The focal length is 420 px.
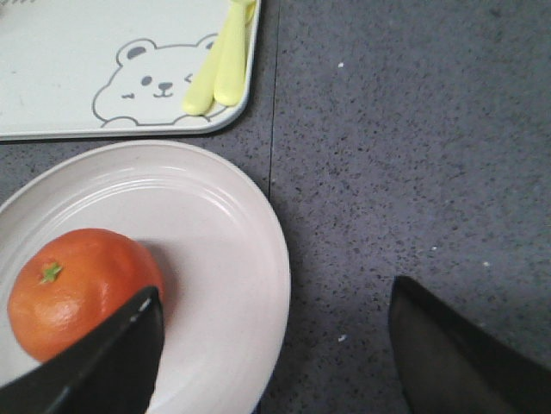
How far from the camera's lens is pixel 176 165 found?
0.897 feet

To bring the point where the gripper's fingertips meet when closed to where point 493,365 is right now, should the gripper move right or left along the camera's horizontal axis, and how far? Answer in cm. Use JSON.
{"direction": "right", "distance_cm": 3.4}

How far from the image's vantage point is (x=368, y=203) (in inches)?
10.09

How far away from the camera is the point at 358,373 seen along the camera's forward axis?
0.21 meters

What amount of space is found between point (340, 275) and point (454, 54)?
0.19 meters

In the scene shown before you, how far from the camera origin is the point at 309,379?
0.694ft

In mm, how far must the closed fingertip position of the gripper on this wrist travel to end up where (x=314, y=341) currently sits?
114

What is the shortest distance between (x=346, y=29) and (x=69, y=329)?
286mm

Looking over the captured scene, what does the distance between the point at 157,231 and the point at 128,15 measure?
231mm

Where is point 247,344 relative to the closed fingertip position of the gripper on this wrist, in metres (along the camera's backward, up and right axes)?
(-0.097, -0.042, -0.016)

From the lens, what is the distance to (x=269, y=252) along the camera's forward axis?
0.745ft

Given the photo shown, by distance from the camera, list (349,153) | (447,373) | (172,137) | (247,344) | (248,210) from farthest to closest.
(172,137), (349,153), (248,210), (247,344), (447,373)

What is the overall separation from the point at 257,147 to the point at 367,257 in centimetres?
10.6

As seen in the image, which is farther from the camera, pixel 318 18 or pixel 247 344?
pixel 318 18

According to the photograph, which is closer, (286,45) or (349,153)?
(349,153)

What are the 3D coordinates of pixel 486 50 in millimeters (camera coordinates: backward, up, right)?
(-306, 105, 153)

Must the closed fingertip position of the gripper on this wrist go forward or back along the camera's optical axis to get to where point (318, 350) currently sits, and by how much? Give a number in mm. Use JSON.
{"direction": "forward", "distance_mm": 101}

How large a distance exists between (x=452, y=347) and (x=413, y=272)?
0.16 m

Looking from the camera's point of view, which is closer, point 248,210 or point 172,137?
point 248,210

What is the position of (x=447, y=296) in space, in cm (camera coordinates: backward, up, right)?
(-22.2, -5.1, 9.1)

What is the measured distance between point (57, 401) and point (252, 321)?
15.9cm

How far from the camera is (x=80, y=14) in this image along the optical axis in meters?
0.40

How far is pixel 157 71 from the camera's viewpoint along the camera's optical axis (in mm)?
343

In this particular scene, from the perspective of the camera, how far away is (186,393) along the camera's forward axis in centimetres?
21.2

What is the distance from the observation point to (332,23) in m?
0.35

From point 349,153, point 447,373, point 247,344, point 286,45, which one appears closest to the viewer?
point 447,373

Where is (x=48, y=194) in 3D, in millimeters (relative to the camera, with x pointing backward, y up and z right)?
(-274, 2, -144)
